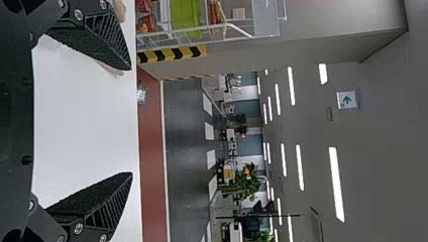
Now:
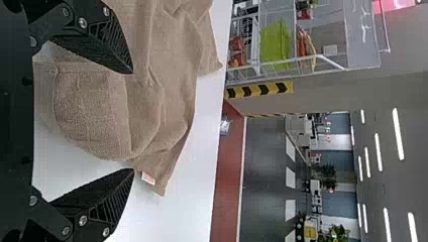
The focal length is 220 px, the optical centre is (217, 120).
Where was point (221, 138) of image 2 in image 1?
[139, 108]
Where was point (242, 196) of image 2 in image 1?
[166, 158]
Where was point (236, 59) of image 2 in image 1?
[145, 24]
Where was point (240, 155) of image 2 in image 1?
[160, 121]
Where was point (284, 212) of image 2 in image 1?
[206, 162]
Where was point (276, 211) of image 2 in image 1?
[198, 163]
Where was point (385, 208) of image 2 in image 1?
[282, 143]
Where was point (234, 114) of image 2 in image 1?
[149, 79]
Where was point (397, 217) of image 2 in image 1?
[289, 149]
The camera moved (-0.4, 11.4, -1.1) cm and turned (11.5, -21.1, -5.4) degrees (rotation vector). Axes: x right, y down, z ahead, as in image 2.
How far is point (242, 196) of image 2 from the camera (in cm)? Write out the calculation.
Same point in image 1: (166, 158)
Lens distortion: small
Corrected for the turn = (166, 158) rotated by (-11.5, 21.1, 5.4) degrees = (242, 204)
Shift in y = 204 - 196 = 8 px, too small to triangulate
Depth by eye ≈ 314.4 cm
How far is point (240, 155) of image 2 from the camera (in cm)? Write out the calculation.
Same point in image 1: (160, 121)
Lens distortion: small
Corrected for the turn = (160, 121) rotated by (-11.5, 21.1, 5.4) degrees = (240, 164)
Shift in y = 164 - 155 = 9 px, too small to triangulate
Depth by eye ≈ 312.8 cm
